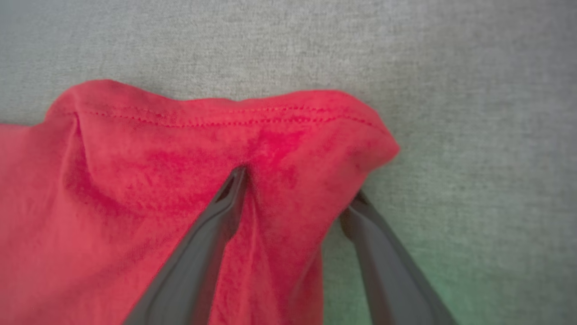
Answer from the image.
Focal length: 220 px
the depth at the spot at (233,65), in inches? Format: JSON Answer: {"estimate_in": 4.5}
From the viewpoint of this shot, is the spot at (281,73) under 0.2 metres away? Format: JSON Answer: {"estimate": true}
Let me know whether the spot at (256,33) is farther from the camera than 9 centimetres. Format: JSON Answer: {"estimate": true}
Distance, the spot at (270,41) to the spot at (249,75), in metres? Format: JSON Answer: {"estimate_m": 0.019}
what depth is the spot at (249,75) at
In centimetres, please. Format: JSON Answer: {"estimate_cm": 11.3}
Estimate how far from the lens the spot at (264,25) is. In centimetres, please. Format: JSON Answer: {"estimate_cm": 11.0}
